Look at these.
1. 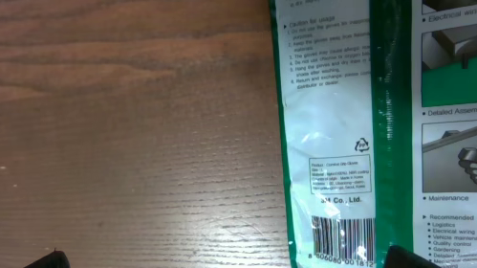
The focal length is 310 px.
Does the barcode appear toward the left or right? right
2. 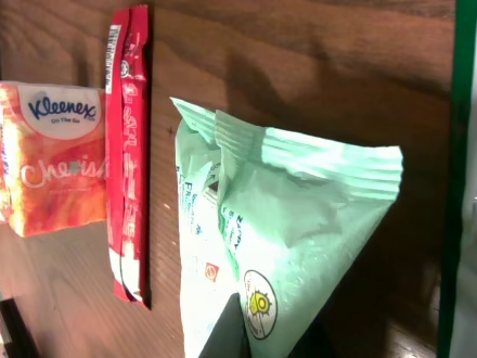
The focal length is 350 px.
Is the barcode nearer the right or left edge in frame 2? left
